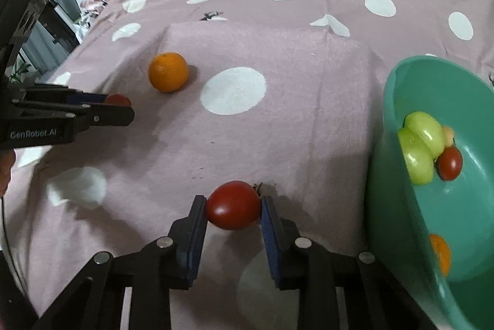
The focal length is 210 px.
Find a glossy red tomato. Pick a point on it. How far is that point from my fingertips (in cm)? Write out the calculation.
Where the fingertips would meet: at (237, 207), depth ≈ 12.9 cm
Glossy red tomato: at (233, 205), depth ≈ 10.5 cm
Forward = object depth − fingertip depth = 10.5 − 12.9 = -2.4 cm
Right of the fingertips ≈ -0.2 cm
Down from the fingertips ≈ -0.8 cm
Distance = √(forward² + right² + down²) = √((-2.4)² + (-0.2)² + (-0.8)²) = 2.5 cm
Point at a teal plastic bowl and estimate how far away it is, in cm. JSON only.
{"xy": [408, 234], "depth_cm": 5.6}
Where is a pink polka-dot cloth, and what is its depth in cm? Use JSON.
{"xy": [304, 112], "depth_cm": 17.5}
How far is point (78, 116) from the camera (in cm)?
11.9
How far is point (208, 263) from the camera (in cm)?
12.6
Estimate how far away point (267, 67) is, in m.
0.224
